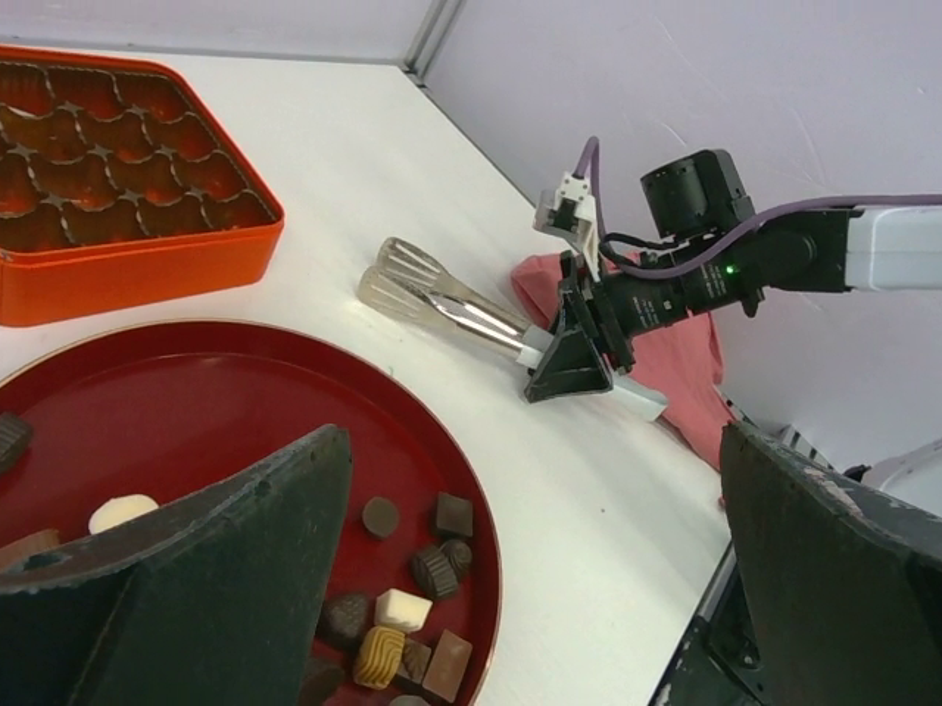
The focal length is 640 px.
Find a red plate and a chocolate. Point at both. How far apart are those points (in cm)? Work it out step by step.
Red plate: at (165, 403), depth ≈ 38.5 cm
Chocolate: at (433, 574), depth ≈ 39.0 cm
Offset across the image ≈ 19.4 cm
Depth offset = 39.0 - 38.5 = 0.5 cm
Straight-line distance = √(offset across the image² + depth offset²) = √(19.4² + 0.5²) = 19.4 cm
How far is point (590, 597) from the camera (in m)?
0.476
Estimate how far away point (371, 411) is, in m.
0.467
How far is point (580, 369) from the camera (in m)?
0.536
